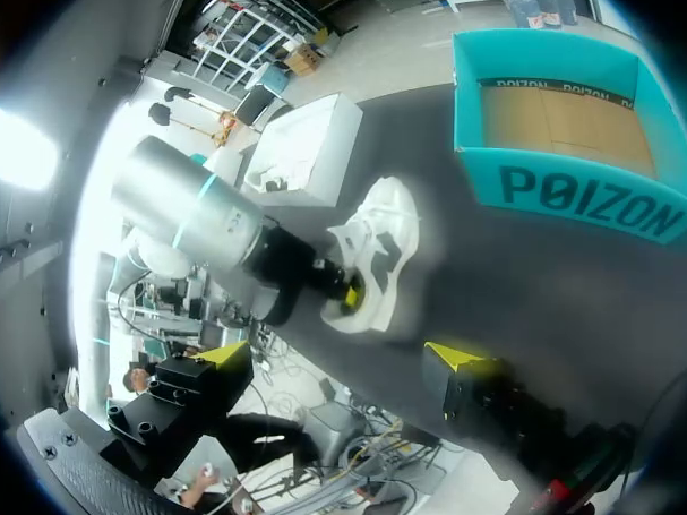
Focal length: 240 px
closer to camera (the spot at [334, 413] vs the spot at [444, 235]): The spot at [444, 235]
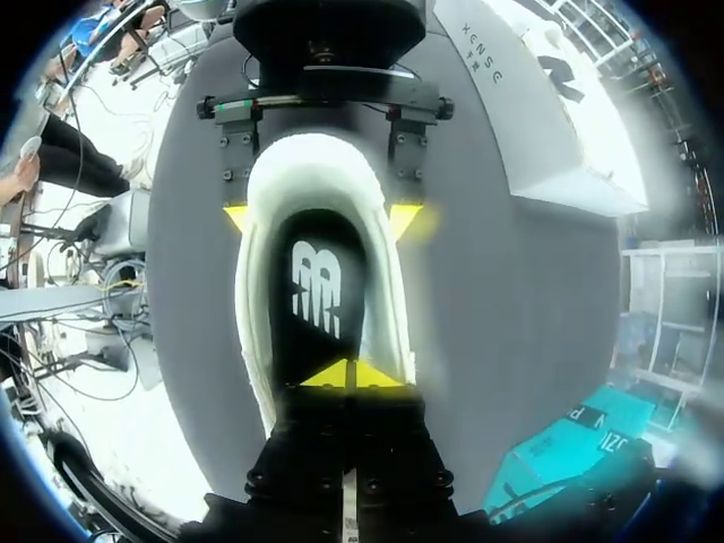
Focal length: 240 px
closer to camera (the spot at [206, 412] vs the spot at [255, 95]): The spot at [255, 95]
